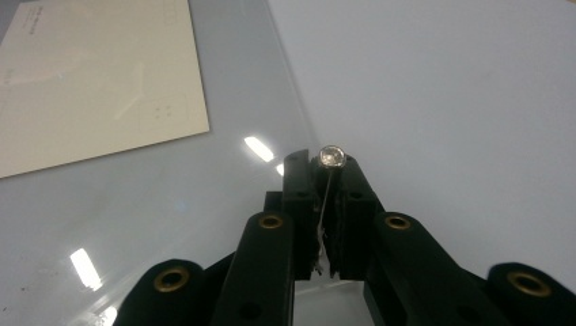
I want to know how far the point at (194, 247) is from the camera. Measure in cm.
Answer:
13 centimeters
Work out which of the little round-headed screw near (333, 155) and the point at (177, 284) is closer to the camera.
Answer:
the point at (177, 284)
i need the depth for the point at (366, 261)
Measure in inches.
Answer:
3 inches
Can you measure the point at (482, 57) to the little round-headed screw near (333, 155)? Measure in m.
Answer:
0.16 meters
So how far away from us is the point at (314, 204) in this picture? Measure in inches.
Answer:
3 inches
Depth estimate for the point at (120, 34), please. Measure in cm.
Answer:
22 centimeters
